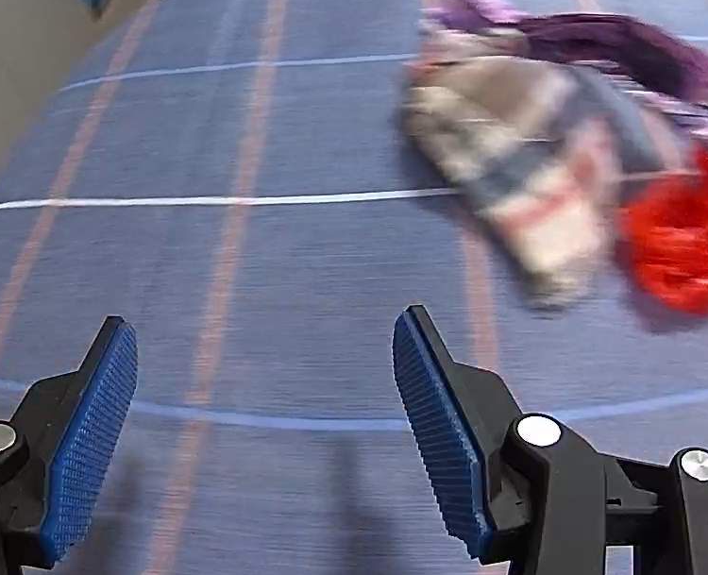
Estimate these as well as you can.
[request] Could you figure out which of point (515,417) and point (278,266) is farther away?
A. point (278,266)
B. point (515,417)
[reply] A.
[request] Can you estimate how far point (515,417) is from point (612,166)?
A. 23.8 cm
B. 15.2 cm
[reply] B.
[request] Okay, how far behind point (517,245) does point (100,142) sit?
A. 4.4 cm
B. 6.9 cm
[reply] B.
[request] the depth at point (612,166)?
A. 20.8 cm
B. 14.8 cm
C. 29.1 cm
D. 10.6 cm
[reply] A.
